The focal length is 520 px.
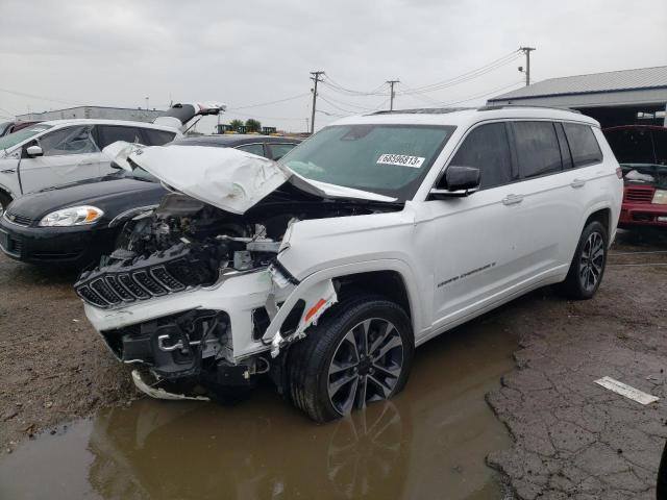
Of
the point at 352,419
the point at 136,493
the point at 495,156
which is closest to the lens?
the point at 136,493

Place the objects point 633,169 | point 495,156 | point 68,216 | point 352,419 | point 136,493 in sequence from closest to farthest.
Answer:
1. point 136,493
2. point 352,419
3. point 495,156
4. point 68,216
5. point 633,169

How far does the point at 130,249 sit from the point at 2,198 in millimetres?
6009

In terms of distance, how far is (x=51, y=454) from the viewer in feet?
8.92

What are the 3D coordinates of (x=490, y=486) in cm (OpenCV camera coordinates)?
(76, 115, 254)

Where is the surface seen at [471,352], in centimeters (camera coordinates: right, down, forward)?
(107, 80, 408)

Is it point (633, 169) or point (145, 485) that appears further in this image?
point (633, 169)

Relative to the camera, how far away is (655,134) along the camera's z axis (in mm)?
8500

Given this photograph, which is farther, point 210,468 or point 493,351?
point 493,351

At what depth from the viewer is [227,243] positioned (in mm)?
2805

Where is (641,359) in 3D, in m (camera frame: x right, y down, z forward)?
(2.30, 0.82, 3.91)

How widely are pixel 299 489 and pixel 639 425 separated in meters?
2.00

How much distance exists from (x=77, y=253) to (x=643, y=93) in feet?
70.5

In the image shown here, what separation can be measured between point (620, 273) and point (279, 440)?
525 centimetres

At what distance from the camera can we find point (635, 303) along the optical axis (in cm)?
521

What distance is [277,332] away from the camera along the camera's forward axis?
8.39 ft

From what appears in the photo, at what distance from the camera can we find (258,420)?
3061 millimetres

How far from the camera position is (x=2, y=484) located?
2.48m

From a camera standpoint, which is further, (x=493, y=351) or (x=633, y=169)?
(x=633, y=169)

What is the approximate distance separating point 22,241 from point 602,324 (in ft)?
17.8

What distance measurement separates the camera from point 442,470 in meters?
2.67

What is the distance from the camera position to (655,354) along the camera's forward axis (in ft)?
13.1

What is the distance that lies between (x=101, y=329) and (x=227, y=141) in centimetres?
412
